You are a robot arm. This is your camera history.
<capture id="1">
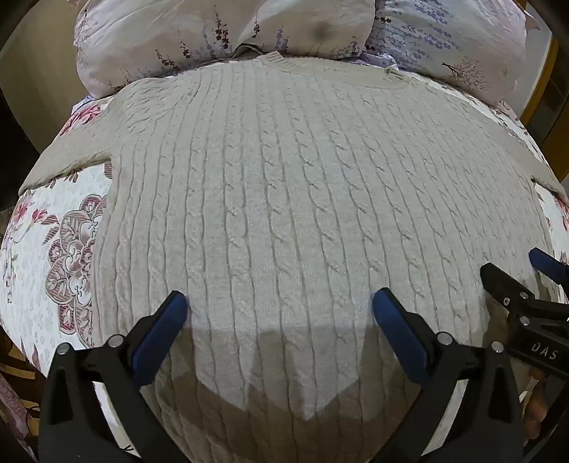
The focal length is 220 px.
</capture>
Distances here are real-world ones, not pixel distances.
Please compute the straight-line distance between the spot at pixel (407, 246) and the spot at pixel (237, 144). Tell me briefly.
approx 0.151 m
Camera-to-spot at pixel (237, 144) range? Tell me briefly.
The camera is 0.174 m from the spot at pixel (237, 144).
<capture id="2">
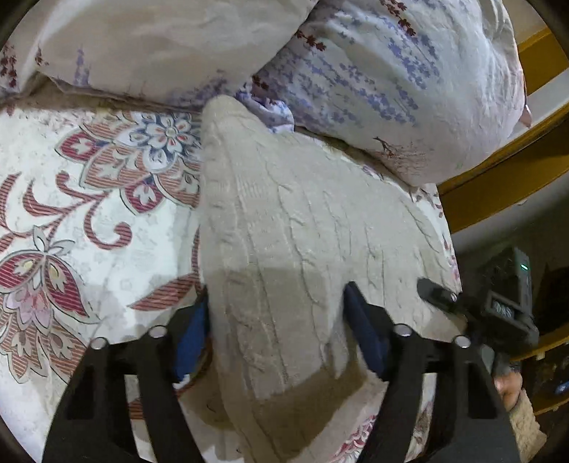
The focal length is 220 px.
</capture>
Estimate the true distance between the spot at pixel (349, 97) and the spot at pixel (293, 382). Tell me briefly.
Roughly 0.238 m.
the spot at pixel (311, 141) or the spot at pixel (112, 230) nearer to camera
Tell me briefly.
The spot at pixel (112, 230).
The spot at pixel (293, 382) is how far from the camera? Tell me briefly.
Looks like 0.080 m.
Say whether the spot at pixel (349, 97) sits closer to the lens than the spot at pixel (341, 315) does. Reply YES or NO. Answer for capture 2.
NO
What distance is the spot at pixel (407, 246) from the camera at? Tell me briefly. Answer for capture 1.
Roughly 0.132 m from the viewpoint.
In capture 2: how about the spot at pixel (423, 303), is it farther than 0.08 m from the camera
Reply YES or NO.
YES
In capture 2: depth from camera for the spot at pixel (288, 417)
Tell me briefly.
About 0.073 m.
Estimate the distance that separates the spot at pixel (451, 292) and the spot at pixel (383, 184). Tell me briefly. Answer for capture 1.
Best guess: 0.094 m.
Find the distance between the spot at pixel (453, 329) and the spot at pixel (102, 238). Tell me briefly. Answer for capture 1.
Around 0.257 m, point to point.
